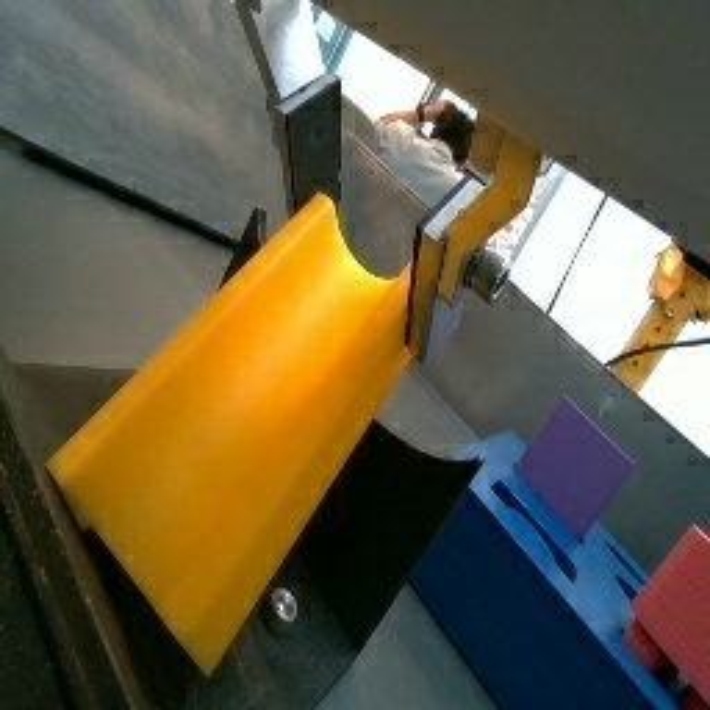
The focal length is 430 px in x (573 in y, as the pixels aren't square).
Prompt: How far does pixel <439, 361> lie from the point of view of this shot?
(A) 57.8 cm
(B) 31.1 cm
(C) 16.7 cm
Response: (A)

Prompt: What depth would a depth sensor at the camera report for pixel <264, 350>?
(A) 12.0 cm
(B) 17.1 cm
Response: (A)

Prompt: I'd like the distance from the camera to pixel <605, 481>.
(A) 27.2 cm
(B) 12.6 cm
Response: (A)

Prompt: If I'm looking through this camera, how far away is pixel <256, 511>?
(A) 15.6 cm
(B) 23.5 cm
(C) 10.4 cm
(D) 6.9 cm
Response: (C)

